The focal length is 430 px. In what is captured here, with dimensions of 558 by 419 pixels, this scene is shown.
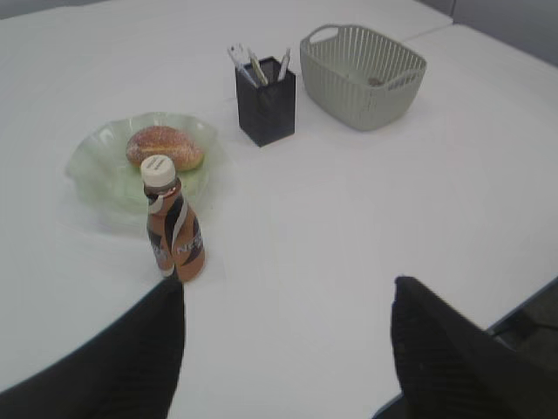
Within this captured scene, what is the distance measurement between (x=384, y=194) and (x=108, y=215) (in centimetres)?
39.2

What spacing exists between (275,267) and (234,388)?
0.499 ft

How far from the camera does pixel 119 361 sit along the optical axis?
3.06 inches

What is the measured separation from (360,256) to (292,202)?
12.8cm

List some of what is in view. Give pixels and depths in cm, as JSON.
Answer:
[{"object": "bottle", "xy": [174, 229], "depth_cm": 46.0}]

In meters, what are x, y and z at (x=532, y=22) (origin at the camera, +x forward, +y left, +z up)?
(1.008, -0.589, 0.402)

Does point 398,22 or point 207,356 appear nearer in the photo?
point 207,356

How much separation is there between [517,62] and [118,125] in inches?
31.39

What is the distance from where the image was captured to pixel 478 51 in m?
0.94

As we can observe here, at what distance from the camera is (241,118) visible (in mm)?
724

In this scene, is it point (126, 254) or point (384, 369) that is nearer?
point (384, 369)

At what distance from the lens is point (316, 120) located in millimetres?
761

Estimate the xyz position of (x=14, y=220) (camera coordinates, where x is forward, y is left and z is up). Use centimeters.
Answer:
(59.5, 36.4, -3.5)

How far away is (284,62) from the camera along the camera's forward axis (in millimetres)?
659

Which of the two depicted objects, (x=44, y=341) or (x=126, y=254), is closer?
(x=44, y=341)

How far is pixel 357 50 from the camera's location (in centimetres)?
83.2

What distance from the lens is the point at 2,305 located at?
0.50 meters

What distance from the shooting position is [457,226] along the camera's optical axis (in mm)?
584
